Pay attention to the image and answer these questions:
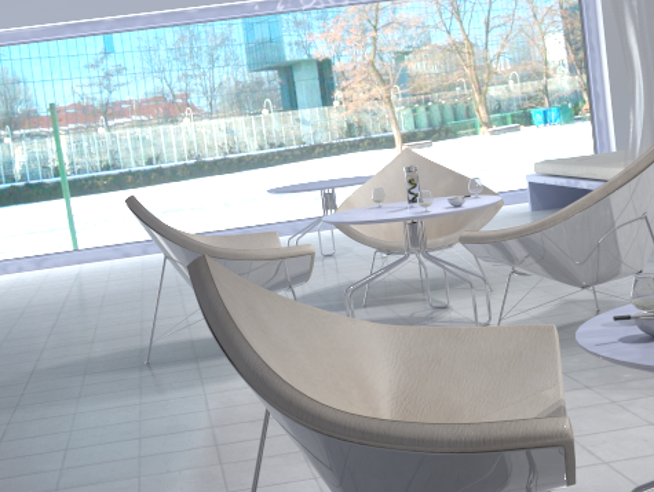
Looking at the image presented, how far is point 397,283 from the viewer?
6.97 m

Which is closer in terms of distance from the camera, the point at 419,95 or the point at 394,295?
the point at 394,295

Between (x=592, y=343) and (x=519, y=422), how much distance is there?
1.00 ft

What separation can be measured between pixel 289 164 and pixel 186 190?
3.45 feet

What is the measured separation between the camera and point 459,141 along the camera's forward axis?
1232cm

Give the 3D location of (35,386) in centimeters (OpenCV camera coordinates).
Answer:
(-126, 61, 526)

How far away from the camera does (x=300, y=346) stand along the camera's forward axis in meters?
2.67

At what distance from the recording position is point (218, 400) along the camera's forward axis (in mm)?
4575

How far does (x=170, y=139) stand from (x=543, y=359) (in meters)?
9.41

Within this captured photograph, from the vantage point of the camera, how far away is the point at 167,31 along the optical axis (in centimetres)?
1179

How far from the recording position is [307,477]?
3477mm

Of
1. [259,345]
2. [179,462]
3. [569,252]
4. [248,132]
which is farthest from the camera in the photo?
[248,132]

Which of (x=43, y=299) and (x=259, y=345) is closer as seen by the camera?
(x=259, y=345)

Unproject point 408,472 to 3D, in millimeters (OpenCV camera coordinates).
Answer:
(140, 391, 2126)

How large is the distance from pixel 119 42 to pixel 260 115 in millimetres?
1544

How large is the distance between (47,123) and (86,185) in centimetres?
70

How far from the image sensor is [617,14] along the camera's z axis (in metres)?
7.76

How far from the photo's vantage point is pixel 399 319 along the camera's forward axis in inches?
229

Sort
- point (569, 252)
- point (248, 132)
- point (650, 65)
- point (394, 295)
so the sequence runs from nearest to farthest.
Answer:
point (569, 252)
point (394, 295)
point (650, 65)
point (248, 132)

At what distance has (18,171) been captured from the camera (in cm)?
1170

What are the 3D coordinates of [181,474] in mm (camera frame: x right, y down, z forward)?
(-438, 684, 3653)

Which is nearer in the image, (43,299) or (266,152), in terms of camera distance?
(43,299)

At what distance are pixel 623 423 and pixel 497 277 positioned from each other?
10.2ft
